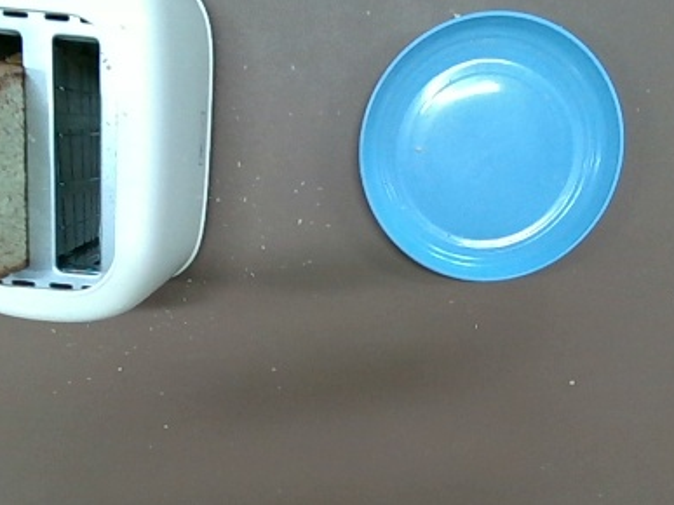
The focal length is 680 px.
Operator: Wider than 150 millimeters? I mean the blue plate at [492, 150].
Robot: Yes.
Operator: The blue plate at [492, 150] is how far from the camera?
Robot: Approximately 522 millimeters.
